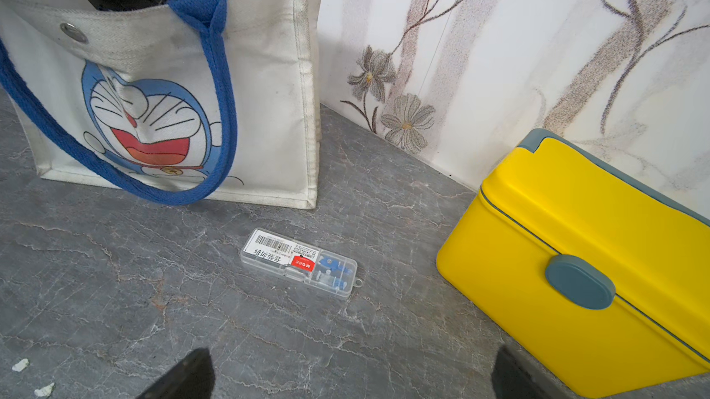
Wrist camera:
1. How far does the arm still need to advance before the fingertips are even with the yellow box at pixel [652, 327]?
~92 millimetres
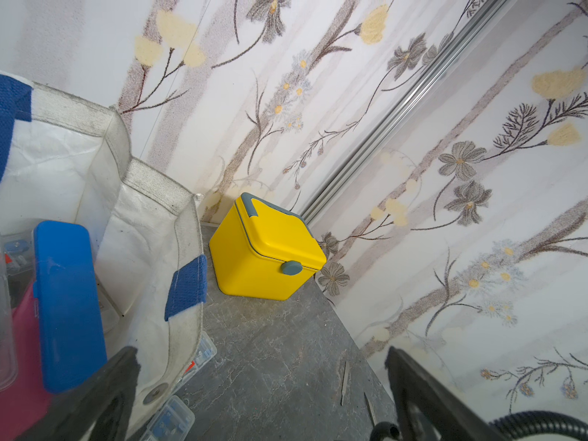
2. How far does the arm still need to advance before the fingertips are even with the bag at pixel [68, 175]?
~185 millimetres
